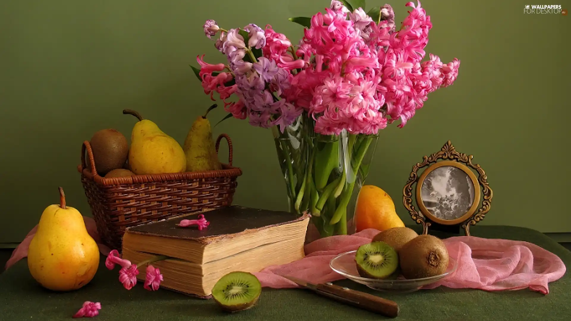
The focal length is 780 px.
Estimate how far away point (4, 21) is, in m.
1.16
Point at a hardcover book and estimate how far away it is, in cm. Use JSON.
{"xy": [216, 246], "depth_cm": 81.9}
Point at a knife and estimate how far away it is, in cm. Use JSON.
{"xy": [352, 297], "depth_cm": 78.9}
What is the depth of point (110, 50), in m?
1.18
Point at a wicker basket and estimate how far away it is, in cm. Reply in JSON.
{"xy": [153, 194], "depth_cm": 97.2}
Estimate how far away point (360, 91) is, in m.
0.83
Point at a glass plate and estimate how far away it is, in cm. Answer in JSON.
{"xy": [384, 285], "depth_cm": 81.8}
